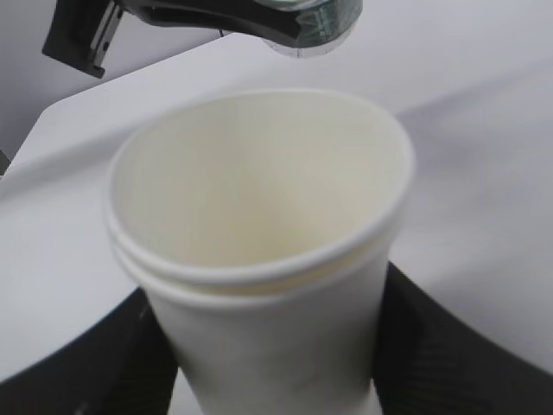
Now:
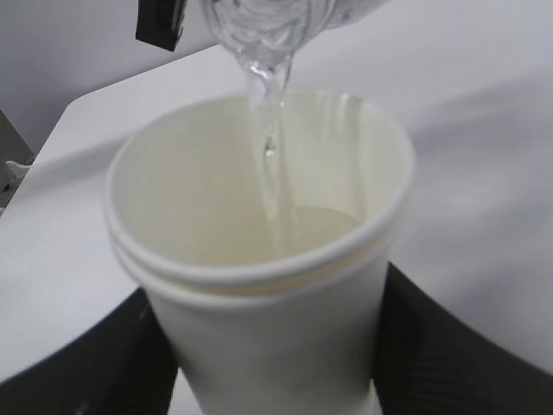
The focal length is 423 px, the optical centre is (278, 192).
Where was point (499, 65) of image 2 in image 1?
[454, 64]
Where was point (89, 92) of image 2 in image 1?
[65, 96]
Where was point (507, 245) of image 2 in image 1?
[451, 225]
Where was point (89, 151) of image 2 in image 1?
[65, 153]
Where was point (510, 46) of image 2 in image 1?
[465, 46]
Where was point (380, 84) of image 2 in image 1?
[346, 83]
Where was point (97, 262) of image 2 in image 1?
[72, 257]
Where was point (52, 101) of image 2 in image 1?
[28, 106]
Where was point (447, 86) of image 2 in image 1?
[406, 84]
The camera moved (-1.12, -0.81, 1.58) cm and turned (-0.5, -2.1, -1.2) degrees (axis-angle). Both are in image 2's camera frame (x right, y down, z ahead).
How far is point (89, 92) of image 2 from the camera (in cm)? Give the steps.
In image 1: (65, 96)
Lens distortion: small
Without the rotation = (65, 96) rotated by (0.5, 2.1, 1.2) degrees = (86, 90)
Shift in x = 86 - 89 = -3 px, too small to triangulate
Depth ≈ 71.2 cm
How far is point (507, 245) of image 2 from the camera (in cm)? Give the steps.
In image 1: (451, 225)
Lens distortion: small
Without the rotation = (451, 225) rotated by (0.5, 2.1, 1.2) degrees = (469, 226)
Shift in x = 469 - 507 = -38 px
Pixels from centre = 469 - 278 = 191 px
Depth = (focal length · move right - pixels from centre · move ahead) / shift = (423 · (-1.12) - 191 · 1.58) / (-38) = (-473.76 - 301.78) / (-38) = -775.54 / (-38) = 20.4 cm
